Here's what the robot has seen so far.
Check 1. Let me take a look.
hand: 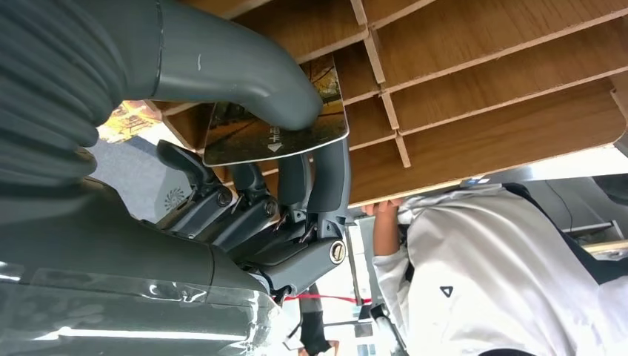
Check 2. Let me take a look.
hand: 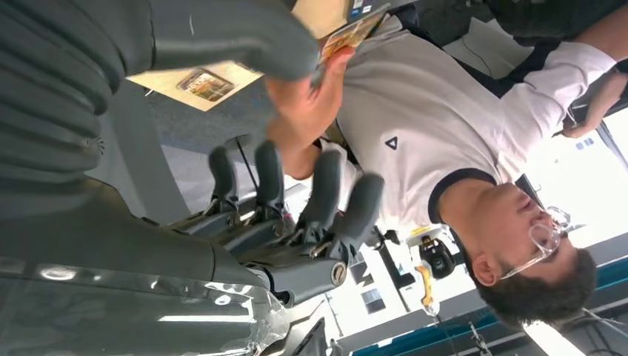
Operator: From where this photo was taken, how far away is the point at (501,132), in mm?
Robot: 670
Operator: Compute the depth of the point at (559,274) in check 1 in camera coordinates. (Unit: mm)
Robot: 654
